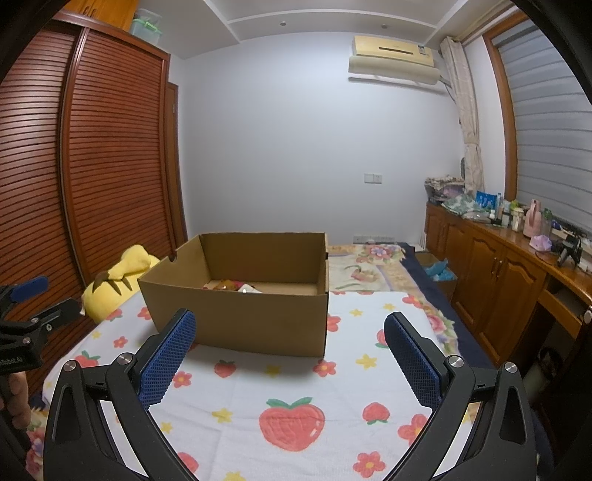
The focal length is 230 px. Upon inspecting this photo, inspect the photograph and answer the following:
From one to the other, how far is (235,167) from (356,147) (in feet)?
3.812

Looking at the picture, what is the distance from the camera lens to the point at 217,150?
205.2 centimetres

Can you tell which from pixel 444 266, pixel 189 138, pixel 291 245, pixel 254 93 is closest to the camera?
pixel 291 245

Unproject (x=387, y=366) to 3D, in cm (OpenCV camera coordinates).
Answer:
(14.5, 18.0, 28.3)

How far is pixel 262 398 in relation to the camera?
250mm

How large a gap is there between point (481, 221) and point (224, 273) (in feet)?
5.438

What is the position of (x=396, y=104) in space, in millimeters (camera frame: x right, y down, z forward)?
(1004, -1321, 1678)

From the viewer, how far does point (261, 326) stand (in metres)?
0.301

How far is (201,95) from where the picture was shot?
6.085 ft

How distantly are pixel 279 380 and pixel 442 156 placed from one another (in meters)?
2.381

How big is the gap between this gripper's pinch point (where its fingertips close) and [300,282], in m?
0.402

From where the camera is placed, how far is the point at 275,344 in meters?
0.313

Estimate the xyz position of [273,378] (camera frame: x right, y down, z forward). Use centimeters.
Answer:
(-2.4, 18.9, 28.3)

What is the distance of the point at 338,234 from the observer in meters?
2.207

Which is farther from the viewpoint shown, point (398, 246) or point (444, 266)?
point (444, 266)

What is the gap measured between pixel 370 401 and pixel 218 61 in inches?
106.62

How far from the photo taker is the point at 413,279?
3.437ft

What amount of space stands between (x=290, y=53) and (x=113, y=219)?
2077 mm

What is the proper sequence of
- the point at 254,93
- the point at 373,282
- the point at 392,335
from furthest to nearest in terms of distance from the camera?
the point at 254,93, the point at 373,282, the point at 392,335

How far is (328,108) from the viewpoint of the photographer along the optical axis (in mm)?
1792

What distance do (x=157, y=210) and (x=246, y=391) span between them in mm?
1215

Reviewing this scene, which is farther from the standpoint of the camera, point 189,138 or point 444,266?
point 189,138

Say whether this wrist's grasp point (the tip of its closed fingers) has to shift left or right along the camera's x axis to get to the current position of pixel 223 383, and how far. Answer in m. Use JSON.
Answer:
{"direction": "left", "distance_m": 0.096}

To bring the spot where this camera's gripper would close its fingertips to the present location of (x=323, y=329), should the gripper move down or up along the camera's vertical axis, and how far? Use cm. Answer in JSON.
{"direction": "down", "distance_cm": 7.8}

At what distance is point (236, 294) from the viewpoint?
282 millimetres

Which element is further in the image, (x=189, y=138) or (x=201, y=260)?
(x=189, y=138)

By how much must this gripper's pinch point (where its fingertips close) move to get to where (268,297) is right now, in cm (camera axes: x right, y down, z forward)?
(-2.8, 2.8, 14.8)
